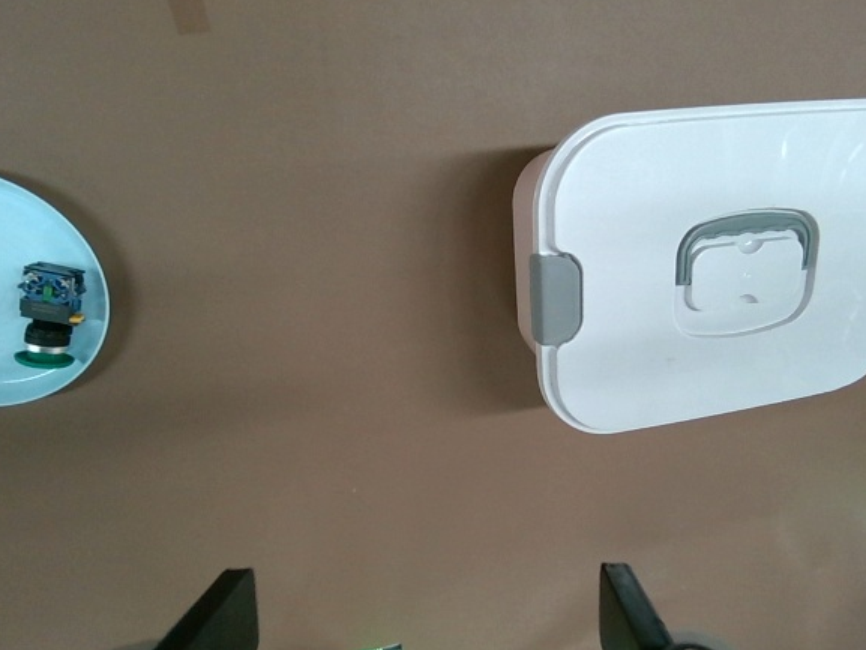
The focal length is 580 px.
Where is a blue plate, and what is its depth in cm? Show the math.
Pixel: (24, 230)
Opposite edges: (46, 204), (46, 395)
Size in pixels = 395 − 204 = 191 px
Real size ≈ 15.2 cm
Depth = focal length × real size ÷ size in pixels = 580 × 15.2 ÷ 191 = 46.2 cm
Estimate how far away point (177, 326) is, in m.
0.497
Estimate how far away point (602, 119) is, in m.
0.380
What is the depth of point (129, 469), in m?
0.527
